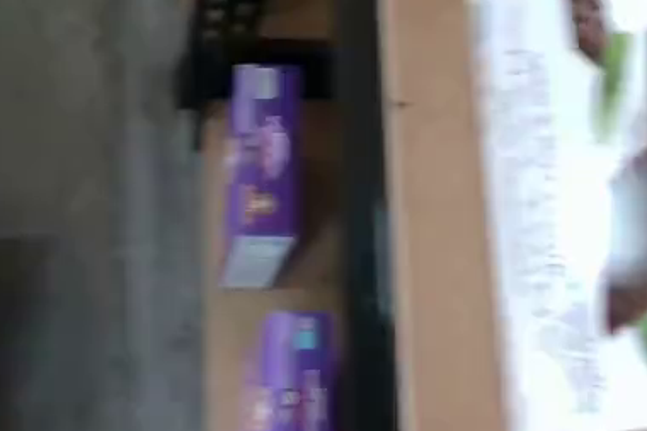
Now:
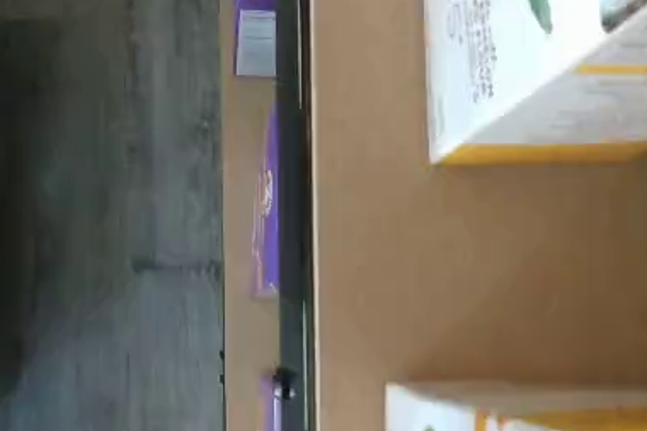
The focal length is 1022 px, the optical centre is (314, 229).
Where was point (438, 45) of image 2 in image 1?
[523, 350]
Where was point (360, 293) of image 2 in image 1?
out of view
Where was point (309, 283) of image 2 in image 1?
out of view
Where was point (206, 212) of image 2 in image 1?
[188, 424]
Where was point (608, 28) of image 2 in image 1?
out of view
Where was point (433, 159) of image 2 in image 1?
out of view
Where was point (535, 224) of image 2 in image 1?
out of view
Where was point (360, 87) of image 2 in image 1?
[448, 383]
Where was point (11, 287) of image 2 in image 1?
out of view
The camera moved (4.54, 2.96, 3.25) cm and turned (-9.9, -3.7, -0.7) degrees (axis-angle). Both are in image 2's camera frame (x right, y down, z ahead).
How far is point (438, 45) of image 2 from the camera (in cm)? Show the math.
Match in image 1: (523, 350)
Lens distortion: small
Without the rotation = (523, 350) rotated by (9.9, 3.7, 0.7) degrees = (591, 176)
Shift in x = 591 − 438 = 153 px
Pixels from centre = 591 − 314 = 277 px
Depth = (focal length × move right − pixels from centre × move ahead) / shift = (1022 × 4.54 − 277 × 3.25) / 153 = (4639.88 − 900.25) / 153 = 3739.63 / 153 = 24.4 cm
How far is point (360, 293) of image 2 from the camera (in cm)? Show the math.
Match in image 1: out of view, so can't triangulate
Depth by eye ≈ 25.4 cm
